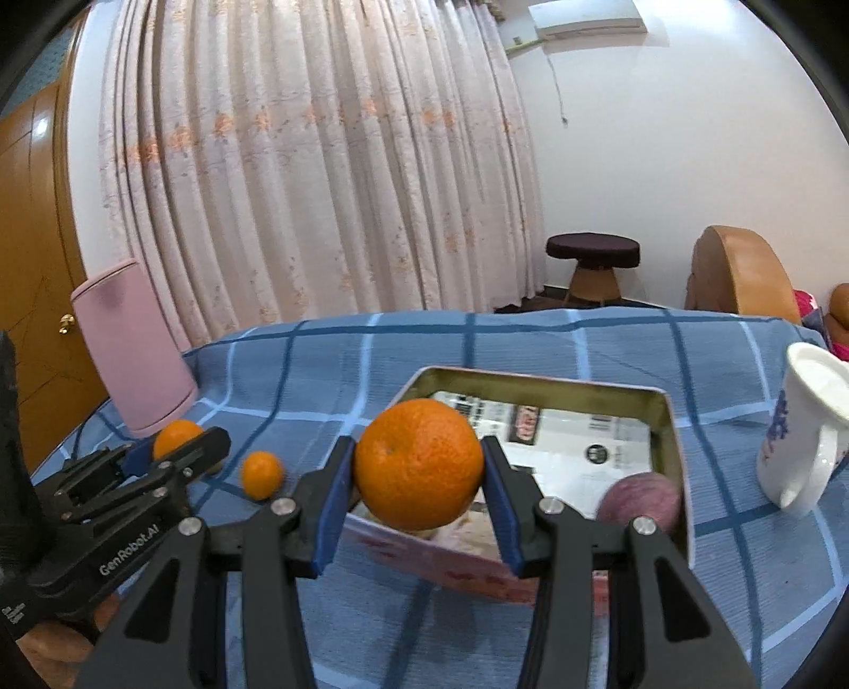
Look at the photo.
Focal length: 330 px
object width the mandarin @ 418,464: 4 cm
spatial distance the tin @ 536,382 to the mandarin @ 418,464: 17 cm
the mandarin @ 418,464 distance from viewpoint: 10 cm
